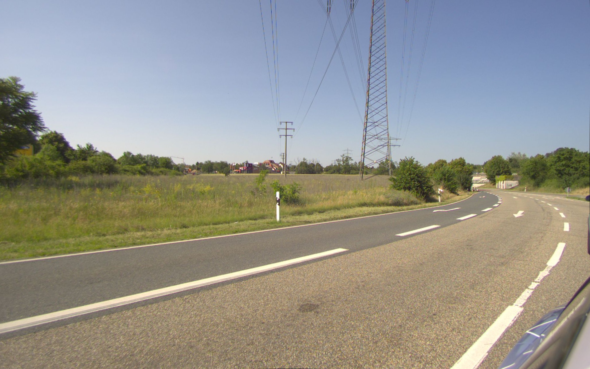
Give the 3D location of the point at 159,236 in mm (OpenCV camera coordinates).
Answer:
(-3616, 1472, 8371)

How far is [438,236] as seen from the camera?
8548mm

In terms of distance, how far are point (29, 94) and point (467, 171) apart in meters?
87.2

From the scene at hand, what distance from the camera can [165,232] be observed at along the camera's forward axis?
910 centimetres

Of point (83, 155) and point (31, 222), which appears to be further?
point (83, 155)

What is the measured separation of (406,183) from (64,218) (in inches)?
1050

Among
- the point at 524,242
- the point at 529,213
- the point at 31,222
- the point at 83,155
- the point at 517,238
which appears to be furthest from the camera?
the point at 83,155

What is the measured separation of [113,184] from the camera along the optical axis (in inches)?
995

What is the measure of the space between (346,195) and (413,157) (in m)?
11.1

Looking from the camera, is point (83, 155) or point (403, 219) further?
point (83, 155)

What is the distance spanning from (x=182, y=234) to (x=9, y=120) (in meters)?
24.7

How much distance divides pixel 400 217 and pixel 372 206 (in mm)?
5371

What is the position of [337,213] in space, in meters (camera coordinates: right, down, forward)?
(2.10, 1.44, 13.84)

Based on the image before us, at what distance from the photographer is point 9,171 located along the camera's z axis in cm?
3076

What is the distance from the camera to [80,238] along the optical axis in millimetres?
7972

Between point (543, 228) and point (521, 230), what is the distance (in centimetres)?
105

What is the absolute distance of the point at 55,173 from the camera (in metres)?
32.8

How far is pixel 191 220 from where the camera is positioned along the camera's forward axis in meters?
10.8

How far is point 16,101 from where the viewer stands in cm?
2560

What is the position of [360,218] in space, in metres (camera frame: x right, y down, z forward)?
(2.91, 1.52, 12.78)

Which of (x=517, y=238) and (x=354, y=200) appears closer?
(x=517, y=238)

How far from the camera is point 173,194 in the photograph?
65.1 ft

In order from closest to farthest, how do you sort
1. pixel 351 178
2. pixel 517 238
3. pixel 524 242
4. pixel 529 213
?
pixel 524 242, pixel 517 238, pixel 529 213, pixel 351 178
